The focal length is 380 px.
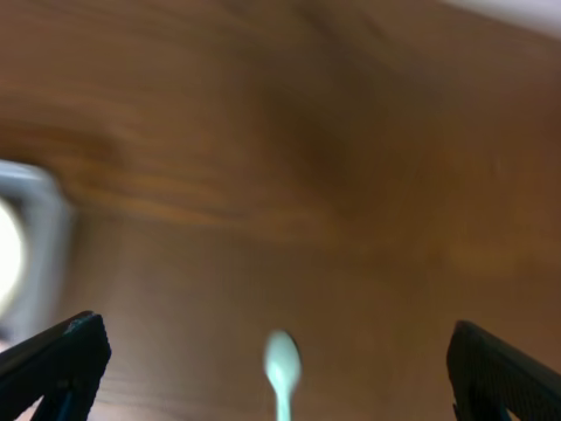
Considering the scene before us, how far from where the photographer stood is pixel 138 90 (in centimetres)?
38.4

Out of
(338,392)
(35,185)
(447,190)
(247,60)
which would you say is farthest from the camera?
(447,190)

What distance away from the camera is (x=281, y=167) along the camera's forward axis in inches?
16.01

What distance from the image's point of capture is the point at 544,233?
469 millimetres

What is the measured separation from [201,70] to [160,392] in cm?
32.3

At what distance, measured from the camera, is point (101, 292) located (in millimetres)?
348

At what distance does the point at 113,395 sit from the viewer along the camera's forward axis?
13.27 inches

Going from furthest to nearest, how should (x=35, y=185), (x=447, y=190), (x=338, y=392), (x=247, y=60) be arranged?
1. (x=447, y=190)
2. (x=247, y=60)
3. (x=338, y=392)
4. (x=35, y=185)

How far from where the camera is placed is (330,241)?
1.332 feet

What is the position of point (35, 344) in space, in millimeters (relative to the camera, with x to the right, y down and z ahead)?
(-47, 26, 72)

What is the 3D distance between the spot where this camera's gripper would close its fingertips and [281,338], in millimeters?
296

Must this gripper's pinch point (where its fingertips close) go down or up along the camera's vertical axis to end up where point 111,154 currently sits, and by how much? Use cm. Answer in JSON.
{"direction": "up", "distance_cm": 8.9}

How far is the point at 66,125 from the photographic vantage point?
363 mm

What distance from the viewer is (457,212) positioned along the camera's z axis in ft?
1.465

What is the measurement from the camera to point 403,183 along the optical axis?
1.434ft

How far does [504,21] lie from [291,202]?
1.290 ft

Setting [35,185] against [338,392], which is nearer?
[35,185]

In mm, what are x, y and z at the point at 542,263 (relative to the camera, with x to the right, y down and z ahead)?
(317, 64, 462)

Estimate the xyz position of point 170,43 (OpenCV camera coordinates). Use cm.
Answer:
(-11.8, -17.8, 39.9)

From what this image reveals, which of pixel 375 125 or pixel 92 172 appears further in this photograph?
pixel 375 125

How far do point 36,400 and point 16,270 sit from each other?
1.060 ft

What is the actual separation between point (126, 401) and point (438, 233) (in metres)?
0.366

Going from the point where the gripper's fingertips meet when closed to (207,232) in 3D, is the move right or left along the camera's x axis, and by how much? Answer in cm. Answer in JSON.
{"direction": "left", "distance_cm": 7.1}

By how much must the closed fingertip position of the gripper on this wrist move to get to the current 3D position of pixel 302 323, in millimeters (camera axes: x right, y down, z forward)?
(24, 80, 290)

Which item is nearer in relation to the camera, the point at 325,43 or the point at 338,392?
the point at 338,392

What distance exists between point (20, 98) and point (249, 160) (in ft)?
0.752

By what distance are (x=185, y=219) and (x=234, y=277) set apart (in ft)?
0.249
